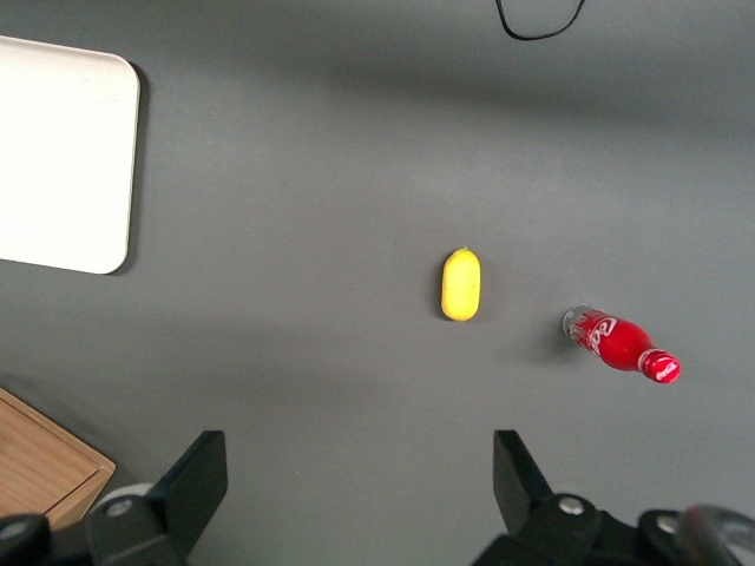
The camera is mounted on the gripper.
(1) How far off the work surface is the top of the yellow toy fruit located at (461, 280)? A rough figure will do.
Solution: 5 cm
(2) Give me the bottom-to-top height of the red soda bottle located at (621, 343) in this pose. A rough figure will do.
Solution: 18 cm
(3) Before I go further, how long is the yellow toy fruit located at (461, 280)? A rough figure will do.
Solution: 8 cm
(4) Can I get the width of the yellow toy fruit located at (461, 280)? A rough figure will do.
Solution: 4 cm
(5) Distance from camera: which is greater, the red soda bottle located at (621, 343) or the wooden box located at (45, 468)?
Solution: The wooden box
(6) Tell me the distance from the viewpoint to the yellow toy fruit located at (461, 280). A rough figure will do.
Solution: 53 cm
